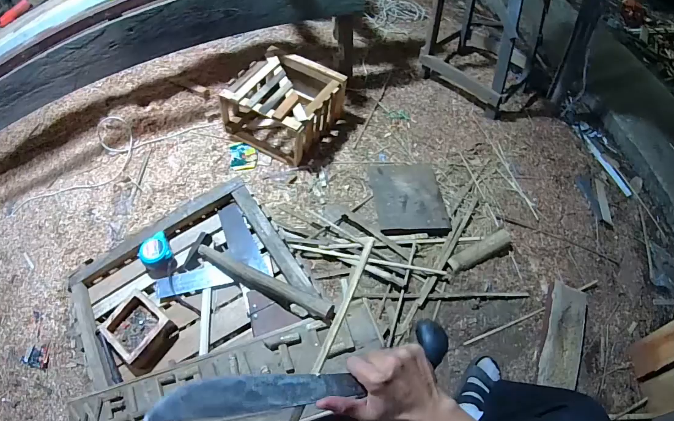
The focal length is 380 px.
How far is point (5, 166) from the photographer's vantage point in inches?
47.57

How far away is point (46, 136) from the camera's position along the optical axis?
1.241 m

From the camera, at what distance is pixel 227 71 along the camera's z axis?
137.7 cm

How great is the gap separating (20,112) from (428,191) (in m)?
1.347

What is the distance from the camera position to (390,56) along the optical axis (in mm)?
1586

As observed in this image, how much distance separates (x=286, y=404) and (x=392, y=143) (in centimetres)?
107.3

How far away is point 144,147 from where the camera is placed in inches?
48.89

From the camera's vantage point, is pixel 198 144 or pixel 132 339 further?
pixel 198 144

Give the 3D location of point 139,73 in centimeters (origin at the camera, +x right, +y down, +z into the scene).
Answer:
(-81.3, -61.7, 137.4)

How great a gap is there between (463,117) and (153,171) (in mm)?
1152

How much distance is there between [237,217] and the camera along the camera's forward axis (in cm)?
63.7

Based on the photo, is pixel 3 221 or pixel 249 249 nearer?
pixel 249 249

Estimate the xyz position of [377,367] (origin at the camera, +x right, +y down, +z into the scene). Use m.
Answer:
(0.044, 0.159, 0.360)

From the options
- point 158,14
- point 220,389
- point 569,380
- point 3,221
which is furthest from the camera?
point 3,221

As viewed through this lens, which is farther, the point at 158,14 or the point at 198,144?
the point at 198,144

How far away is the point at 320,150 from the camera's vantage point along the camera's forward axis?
1257mm

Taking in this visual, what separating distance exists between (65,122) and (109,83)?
249mm

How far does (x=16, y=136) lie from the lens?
123.7 cm

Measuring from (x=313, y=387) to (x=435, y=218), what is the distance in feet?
2.544

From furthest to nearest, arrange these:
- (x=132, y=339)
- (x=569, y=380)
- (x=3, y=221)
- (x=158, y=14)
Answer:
1. (x=3, y=221)
2. (x=158, y=14)
3. (x=569, y=380)
4. (x=132, y=339)

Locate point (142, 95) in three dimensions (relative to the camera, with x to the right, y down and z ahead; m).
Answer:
(-0.712, -0.459, 1.247)

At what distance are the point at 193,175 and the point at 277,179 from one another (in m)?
0.285

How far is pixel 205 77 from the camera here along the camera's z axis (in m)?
1.347
